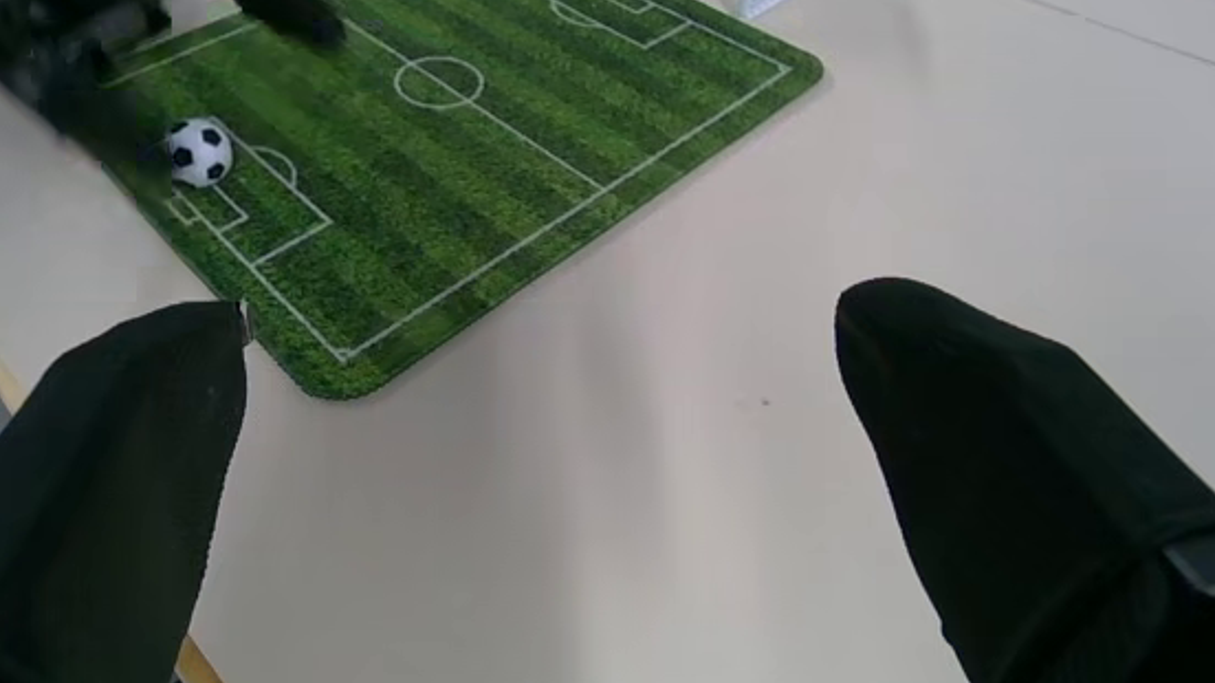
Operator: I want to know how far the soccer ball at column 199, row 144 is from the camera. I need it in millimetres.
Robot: Around 294 mm.
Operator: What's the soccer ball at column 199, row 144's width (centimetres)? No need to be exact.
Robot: Around 2 cm across.
